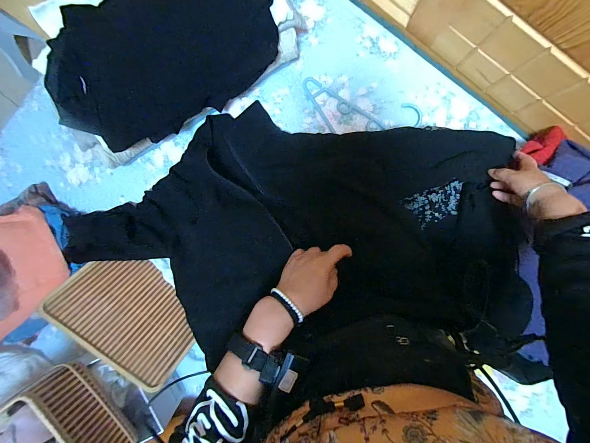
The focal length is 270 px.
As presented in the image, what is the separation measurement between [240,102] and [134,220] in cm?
34.5

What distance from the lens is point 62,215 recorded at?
1.876ft

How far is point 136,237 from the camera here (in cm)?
58.6

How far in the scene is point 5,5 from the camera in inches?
17.18

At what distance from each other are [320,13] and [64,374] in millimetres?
843

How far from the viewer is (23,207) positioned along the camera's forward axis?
568mm

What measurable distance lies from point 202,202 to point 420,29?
0.563 m

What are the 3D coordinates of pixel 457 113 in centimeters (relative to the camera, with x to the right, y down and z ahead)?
(35.4, -23.5, 59.1)

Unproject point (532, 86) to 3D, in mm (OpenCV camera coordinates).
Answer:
(434, -247, 496)

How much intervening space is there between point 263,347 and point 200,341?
6.54 inches

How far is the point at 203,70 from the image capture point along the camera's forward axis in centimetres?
54.9

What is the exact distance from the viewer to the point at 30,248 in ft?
1.895

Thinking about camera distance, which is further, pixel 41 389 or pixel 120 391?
pixel 120 391

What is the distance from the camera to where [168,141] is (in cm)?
59.0

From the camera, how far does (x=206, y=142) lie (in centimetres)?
58.1

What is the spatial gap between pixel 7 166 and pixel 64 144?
0.157 m

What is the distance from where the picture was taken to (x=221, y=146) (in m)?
0.584

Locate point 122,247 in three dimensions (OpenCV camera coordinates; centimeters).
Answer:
(-36.8, 5.6, 57.6)

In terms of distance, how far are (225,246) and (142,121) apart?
1.006ft

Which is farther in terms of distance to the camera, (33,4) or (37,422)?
(33,4)

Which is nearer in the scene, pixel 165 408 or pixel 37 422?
pixel 37 422
